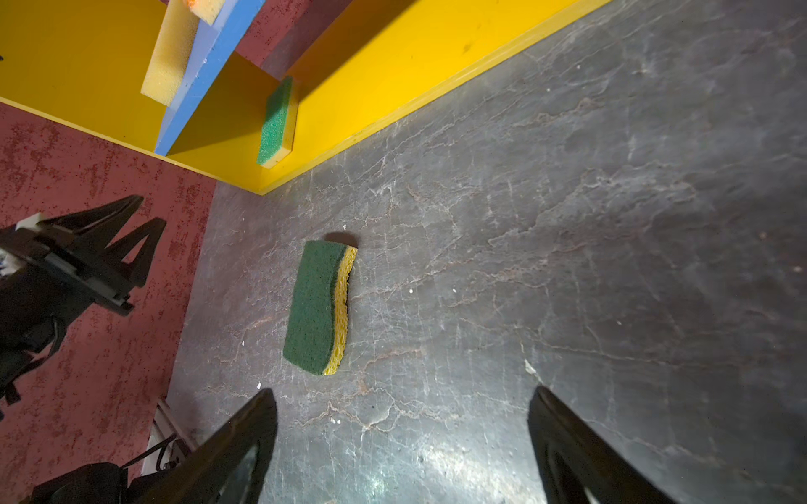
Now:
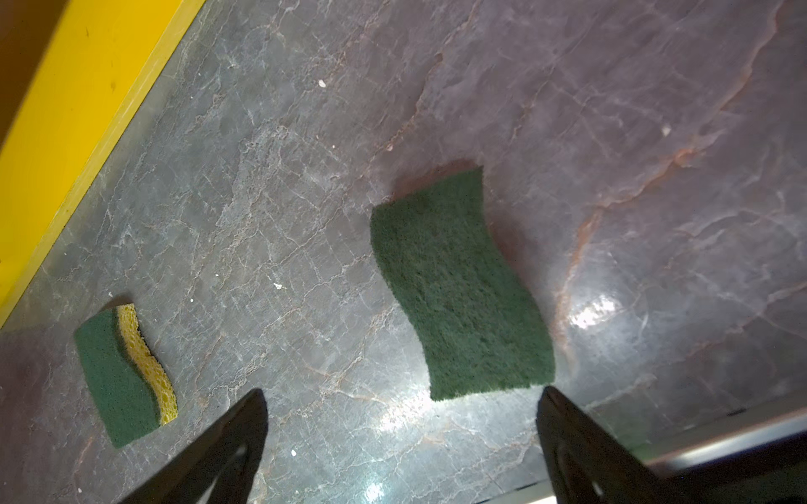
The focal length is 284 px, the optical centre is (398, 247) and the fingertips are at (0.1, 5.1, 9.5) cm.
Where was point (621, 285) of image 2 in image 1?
out of view
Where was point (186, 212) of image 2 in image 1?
[460, 205]
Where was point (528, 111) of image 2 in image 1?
out of view
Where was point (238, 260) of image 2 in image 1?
[491, 297]
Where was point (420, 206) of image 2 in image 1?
out of view
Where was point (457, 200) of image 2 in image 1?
out of view
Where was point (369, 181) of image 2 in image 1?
out of view
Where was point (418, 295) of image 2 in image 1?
out of view
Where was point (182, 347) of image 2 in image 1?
[374, 323]
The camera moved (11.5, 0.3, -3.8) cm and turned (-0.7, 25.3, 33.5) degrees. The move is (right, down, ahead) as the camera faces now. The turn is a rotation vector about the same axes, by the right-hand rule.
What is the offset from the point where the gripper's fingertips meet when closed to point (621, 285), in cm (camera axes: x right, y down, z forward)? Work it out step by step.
Match in image 1: out of view, so can't triangulate
Depth by eye ≈ 14.7 cm
Right of the camera = (x − centre x) × depth / focal length = (621 − 398) × 14.7 / 284 = 11.5 cm
Down from the camera = (y − centre y) × depth / focal length = (285 − 247) × 14.7 / 284 = 2.0 cm
Offset = (right, down, depth) − fingertips = (11.5, 2.0, 14.7) − (0.1, 5.1, 9.5) = (11.4, -3.1, 5.2) cm
Would the fingertips close on that exact spot? no
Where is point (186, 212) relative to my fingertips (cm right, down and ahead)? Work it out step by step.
Match in image 1: (460, 205)
Lens distortion: small
Corrected for the turn = (460, 205) rotated by (0.7, -25.3, -33.5) degrees = (304, 210)
Parallax in x = 304 − 186 = 118 px
Pixels from centre = 304 − 398 = -94 px
Depth = (focal length × move right − pixels from centre × move ahead) / parallax = (284 × 11.5 − (-94) × (-3.8)) / 118 = (3266 − 357.2) / 118 = 2908.8 / 118 = 24.7 cm
Right of the camera ≈ -18.5 cm
Down from the camera ≈ -2.8 cm
Offset = (right, down, depth) − fingertips = (-18.5, -2.8, 24.7) − (0.1, 5.1, 9.5) = (-18.6, -7.9, 15.2) cm
Would the fingertips close on that exact spot? no
